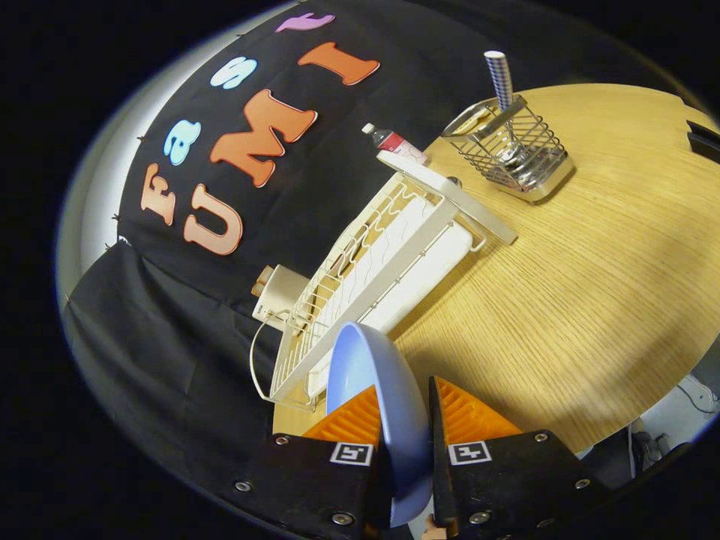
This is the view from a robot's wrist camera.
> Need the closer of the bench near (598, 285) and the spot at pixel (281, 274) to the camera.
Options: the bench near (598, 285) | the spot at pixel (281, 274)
the bench near (598, 285)
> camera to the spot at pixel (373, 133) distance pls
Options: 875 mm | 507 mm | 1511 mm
507 mm
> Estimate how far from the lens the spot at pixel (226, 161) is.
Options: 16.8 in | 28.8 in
28.8 in
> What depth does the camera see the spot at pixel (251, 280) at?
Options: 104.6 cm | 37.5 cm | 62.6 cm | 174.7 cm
104.6 cm
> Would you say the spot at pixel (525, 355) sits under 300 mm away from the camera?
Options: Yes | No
Yes
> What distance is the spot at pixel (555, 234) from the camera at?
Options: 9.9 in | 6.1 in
6.1 in
